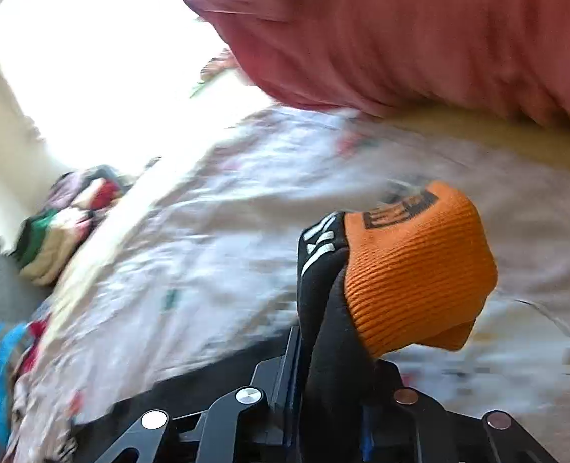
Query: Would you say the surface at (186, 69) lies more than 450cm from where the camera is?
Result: no
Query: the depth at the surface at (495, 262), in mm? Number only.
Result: 138
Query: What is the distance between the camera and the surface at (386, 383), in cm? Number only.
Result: 8
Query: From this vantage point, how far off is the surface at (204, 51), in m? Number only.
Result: 2.45
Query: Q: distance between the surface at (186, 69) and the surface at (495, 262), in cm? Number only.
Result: 294
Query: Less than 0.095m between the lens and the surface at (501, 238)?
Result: no
